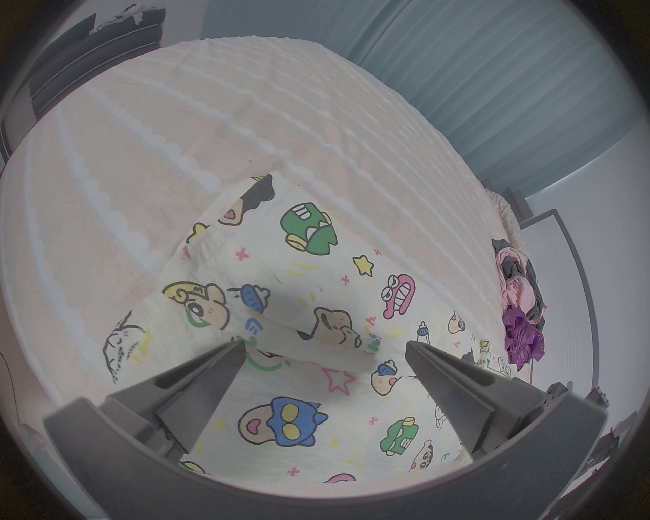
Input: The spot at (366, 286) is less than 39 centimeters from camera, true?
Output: yep
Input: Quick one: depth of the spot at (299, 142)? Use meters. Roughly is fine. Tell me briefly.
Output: In camera coordinates, the spot at (299, 142) has a depth of 0.19 meters.
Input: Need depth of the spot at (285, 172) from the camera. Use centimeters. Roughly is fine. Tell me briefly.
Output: The spot at (285, 172) has a depth from the camera of 16 centimeters.
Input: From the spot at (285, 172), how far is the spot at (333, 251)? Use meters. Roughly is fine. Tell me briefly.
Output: Measured point to point, the spot at (285, 172) and the spot at (333, 251) are 0.09 meters apart.
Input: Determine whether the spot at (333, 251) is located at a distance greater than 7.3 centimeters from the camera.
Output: yep
